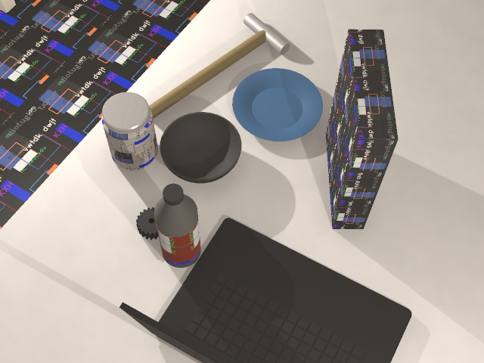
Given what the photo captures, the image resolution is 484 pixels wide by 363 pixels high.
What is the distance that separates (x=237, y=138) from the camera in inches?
48.40

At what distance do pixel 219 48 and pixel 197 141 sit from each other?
233mm

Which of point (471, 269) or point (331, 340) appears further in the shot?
point (471, 269)

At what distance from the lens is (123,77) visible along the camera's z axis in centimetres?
236.3

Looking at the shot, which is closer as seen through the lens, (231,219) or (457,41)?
(231,219)

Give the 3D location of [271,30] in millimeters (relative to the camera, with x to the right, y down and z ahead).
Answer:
(60, -306, 1382)

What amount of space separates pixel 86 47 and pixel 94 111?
0.287m

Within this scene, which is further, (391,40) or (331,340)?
(391,40)

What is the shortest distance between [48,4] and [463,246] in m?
1.903

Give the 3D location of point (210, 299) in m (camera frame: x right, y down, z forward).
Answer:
(-0.051, 0.192, 1.106)

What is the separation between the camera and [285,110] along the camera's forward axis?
1.308 m

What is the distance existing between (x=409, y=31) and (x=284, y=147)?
396 millimetres

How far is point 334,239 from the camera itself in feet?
3.864

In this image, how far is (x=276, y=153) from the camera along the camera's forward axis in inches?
49.74

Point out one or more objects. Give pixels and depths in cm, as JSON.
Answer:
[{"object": "laptop", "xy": [274, 308], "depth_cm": 110.1}, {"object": "box", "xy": [360, 128], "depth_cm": 95.0}]

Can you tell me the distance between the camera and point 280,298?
1.110 meters

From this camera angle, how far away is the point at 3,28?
8.092 feet

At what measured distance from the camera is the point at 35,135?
88.06 inches
